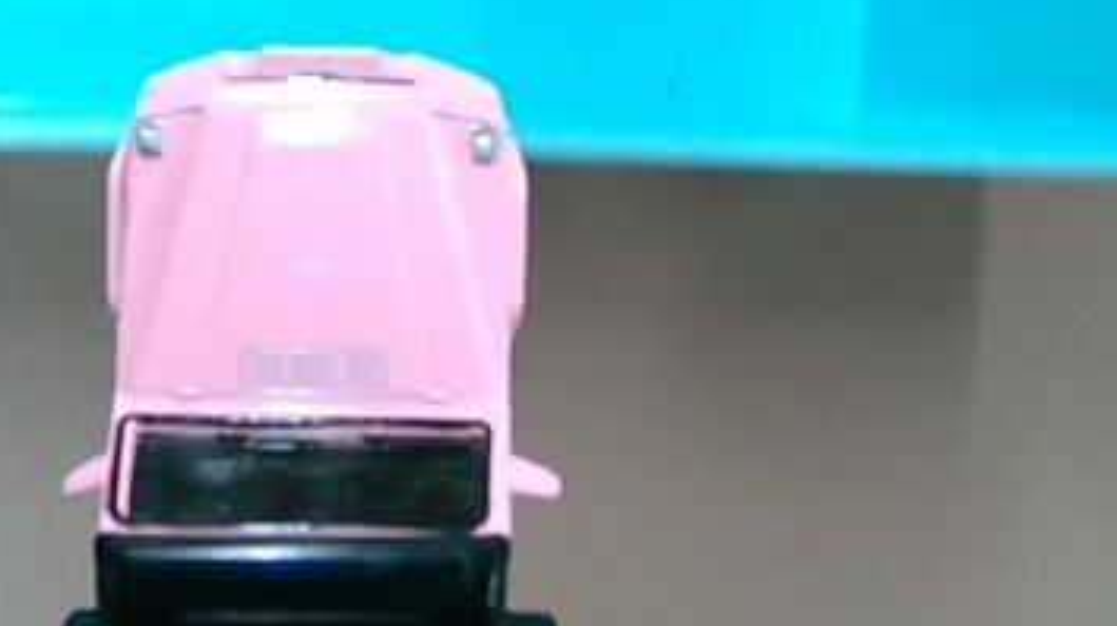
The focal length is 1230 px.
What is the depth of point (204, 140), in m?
0.15
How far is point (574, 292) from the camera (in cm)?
33.3
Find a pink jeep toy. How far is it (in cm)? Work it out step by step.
Pixel: (314, 203)
Edge pixels: (311, 49), (311, 529)
Span in the image = 529 - 49 = 480 px
Physical span: about 6.0 cm
Distance = focal length * physical span / span in the image = 1230 * 6.0 / 480 = 15.4 cm
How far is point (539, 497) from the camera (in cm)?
33.4
